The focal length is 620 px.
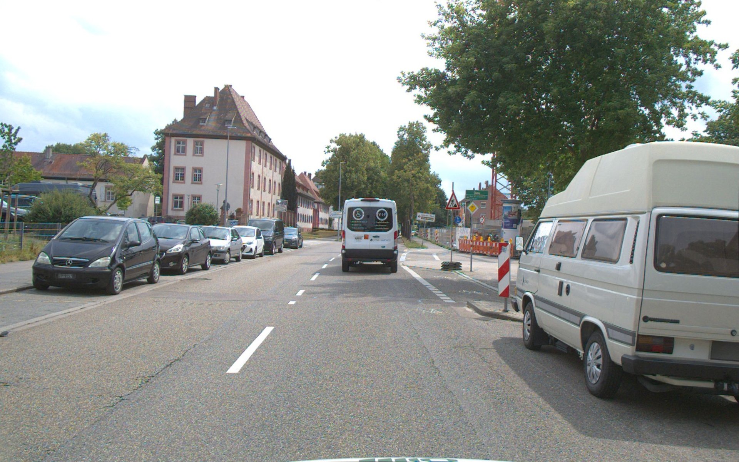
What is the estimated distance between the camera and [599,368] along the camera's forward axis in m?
6.20

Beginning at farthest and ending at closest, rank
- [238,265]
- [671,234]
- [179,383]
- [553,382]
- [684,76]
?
[238,265] > [684,76] > [553,382] > [179,383] > [671,234]

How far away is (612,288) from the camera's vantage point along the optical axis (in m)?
6.00

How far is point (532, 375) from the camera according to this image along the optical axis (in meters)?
6.77

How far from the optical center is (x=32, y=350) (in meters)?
7.60

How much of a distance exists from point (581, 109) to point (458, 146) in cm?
421

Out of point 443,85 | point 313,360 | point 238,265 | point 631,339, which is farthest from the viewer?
point 238,265

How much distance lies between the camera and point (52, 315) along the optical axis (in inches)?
403

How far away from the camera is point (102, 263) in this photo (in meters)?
13.0

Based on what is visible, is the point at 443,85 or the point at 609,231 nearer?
the point at 609,231

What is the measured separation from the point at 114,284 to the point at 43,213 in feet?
48.2

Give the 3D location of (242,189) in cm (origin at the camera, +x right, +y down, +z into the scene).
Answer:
(-1672, -457, 7809)

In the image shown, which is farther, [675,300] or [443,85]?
[443,85]

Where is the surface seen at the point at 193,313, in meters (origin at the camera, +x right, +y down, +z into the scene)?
(-3.19, 1.44, 10.92)

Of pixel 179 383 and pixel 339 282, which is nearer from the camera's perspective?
pixel 179 383

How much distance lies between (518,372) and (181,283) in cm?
1121

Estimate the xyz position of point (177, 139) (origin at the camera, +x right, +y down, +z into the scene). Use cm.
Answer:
(-2496, -1060, 7837)

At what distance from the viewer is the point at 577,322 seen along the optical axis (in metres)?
6.89

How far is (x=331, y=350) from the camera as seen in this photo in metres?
7.97

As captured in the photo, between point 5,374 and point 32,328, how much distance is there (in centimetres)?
290

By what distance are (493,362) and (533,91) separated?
1651 centimetres

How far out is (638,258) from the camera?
5.65 meters

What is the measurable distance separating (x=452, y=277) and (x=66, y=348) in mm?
15346
